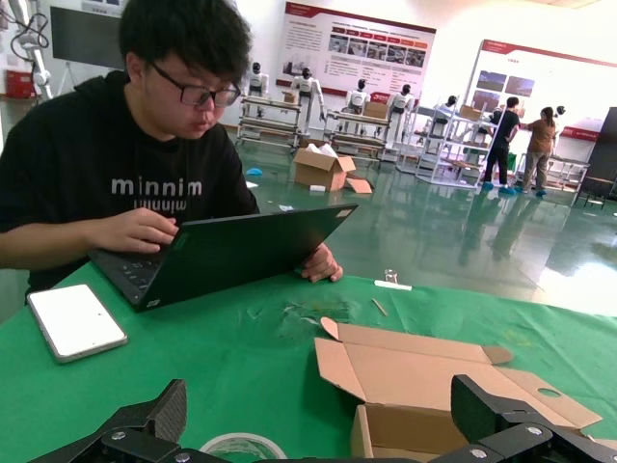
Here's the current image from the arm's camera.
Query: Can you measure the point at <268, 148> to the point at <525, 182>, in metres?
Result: About 3.985 metres
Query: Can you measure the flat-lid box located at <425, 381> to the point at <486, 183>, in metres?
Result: About 6.046 metres
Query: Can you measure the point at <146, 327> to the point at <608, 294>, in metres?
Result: About 3.515 metres
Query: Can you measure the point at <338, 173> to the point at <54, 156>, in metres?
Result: About 3.726 metres
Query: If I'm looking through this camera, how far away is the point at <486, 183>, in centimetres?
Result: About 582.4 centimetres
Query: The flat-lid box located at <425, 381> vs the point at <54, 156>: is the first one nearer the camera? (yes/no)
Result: Yes
